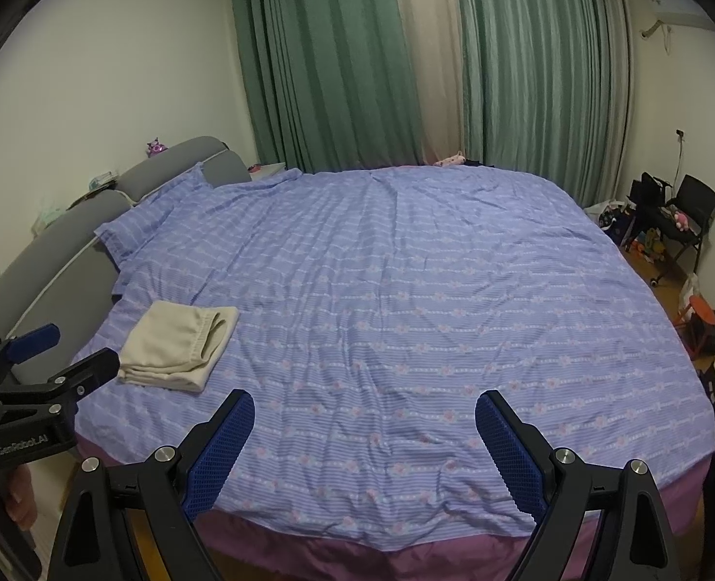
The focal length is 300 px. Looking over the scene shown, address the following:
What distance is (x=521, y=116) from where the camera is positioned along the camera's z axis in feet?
5.775

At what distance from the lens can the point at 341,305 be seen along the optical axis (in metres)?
0.708

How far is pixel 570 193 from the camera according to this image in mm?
2057

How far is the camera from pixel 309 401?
1.710 ft

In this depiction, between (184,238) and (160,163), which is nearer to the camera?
(184,238)

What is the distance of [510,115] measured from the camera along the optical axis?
5.903ft

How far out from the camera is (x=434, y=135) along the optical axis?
6.782ft

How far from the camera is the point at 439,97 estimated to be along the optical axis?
1883 millimetres

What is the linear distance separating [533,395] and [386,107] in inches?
89.31

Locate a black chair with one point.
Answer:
(698, 196)

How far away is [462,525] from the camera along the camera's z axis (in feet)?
1.104

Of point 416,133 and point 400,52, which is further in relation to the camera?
point 416,133

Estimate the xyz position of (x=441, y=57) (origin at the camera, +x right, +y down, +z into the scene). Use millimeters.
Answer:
(602, -1749, 1674)

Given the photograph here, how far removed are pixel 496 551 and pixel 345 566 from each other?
0.265 metres

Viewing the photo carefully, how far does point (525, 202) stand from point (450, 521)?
3.971 feet

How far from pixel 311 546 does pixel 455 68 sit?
8.600ft

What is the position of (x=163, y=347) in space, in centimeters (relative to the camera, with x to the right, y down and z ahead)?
(-47.0, 13.0, 60.7)

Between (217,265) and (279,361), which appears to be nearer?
(279,361)
